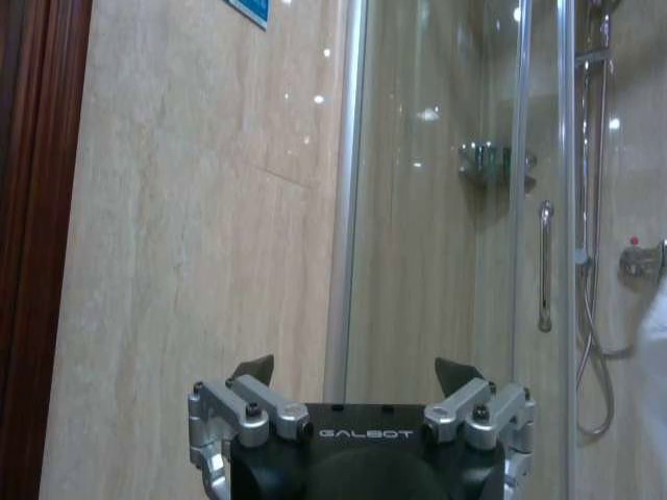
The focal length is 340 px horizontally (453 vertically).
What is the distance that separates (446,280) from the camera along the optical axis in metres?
0.640

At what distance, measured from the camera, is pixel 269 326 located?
65.8 cm

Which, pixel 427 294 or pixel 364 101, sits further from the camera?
pixel 364 101

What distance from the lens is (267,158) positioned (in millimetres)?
659

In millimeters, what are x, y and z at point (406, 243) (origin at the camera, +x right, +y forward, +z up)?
(137, 698, 15)

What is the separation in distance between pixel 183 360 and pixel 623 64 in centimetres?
145.2

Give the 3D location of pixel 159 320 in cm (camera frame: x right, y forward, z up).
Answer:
(-27.7, 52.0, -7.8)

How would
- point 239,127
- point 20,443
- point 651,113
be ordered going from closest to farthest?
1. point 20,443
2. point 239,127
3. point 651,113

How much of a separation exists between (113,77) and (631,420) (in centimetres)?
141.8

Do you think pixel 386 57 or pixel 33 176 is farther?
pixel 386 57

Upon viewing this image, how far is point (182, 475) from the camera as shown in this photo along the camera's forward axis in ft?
1.775

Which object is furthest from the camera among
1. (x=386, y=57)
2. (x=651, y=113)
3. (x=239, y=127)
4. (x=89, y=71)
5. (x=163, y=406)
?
(x=651, y=113)

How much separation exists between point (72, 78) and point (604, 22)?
1475 millimetres

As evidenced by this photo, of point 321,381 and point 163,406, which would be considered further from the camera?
point 321,381

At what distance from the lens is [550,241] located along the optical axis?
0.541 meters

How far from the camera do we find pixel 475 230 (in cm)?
61.4

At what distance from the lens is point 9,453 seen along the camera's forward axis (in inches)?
15.39

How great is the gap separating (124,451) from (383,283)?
0.495m

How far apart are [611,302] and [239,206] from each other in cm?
115.2

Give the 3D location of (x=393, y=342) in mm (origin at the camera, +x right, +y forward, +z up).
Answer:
(108, 688, -135)

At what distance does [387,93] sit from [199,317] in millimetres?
541

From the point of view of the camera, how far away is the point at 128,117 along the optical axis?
1.620 ft

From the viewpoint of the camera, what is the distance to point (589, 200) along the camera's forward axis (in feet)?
3.744
